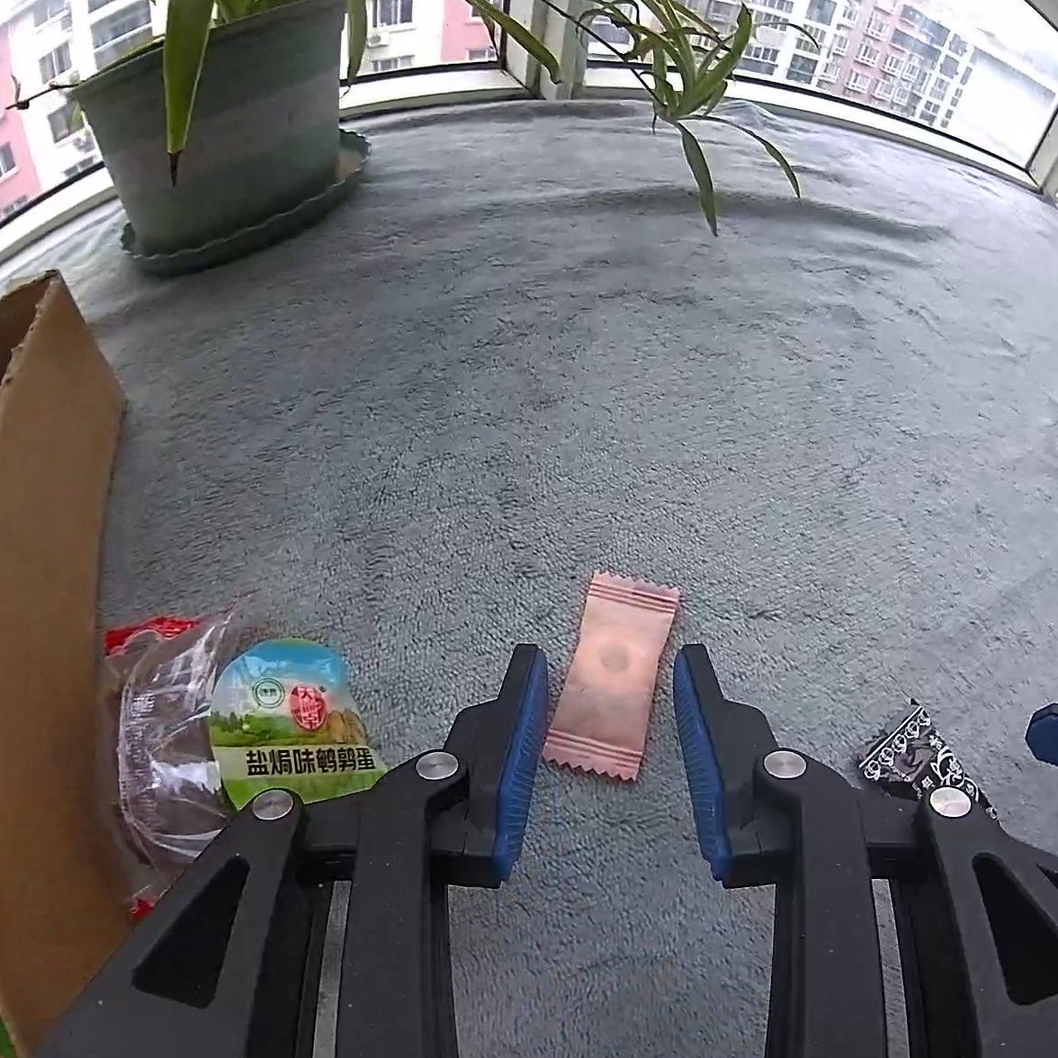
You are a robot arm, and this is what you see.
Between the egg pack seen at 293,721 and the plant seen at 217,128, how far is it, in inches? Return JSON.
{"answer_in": 8.9}
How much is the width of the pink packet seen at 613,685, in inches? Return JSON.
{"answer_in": 0.8}
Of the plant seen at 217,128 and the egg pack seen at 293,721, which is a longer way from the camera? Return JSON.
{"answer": "plant"}
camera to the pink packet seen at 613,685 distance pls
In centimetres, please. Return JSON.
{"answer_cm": 12.5}
